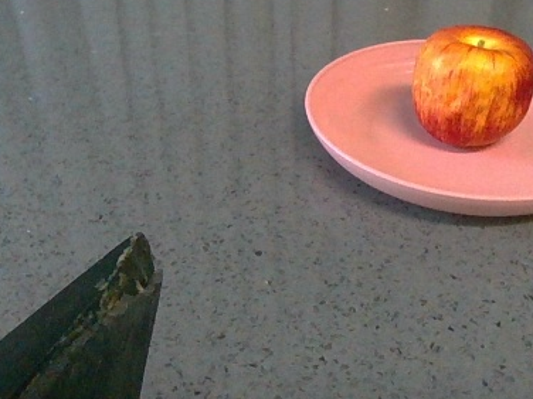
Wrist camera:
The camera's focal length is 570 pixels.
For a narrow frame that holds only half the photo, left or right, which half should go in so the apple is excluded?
Left
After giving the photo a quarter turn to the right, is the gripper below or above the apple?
Above
